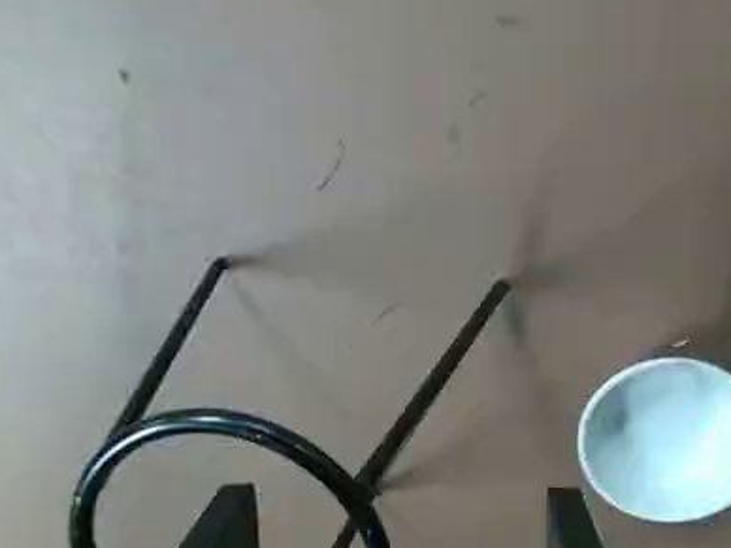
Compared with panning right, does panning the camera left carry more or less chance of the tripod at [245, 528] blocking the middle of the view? more
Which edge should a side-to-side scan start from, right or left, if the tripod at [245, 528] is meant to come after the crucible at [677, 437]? right
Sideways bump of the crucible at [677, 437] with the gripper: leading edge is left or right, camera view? right
